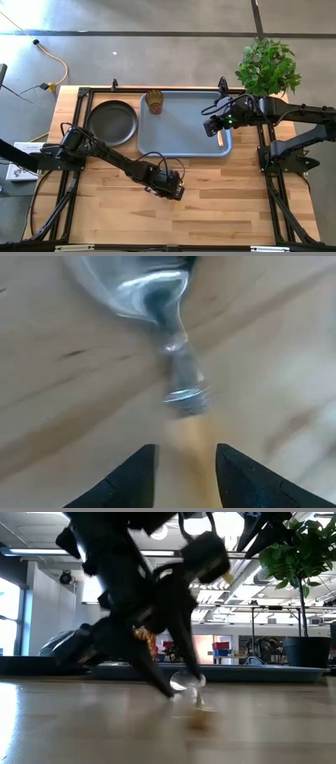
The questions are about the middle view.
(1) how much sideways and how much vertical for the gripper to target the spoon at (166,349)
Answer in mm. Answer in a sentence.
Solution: Shift 9 mm left and 42 mm up.
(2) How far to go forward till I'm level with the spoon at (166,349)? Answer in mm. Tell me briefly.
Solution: Something like 5 mm.
